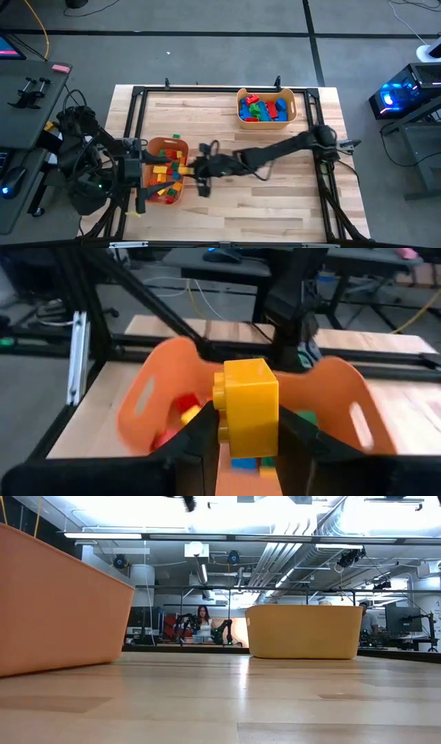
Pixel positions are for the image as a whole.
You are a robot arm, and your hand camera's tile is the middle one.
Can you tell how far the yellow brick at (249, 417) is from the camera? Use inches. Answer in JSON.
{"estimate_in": 3.3}
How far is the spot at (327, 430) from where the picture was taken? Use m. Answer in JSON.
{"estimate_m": 0.338}
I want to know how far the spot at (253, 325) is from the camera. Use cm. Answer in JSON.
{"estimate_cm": 58.7}
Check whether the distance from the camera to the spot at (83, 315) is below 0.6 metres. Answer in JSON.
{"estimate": true}
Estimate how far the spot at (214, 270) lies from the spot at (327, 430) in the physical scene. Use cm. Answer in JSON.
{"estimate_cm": 59.8}
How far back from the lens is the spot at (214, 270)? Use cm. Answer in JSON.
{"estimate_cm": 72.3}
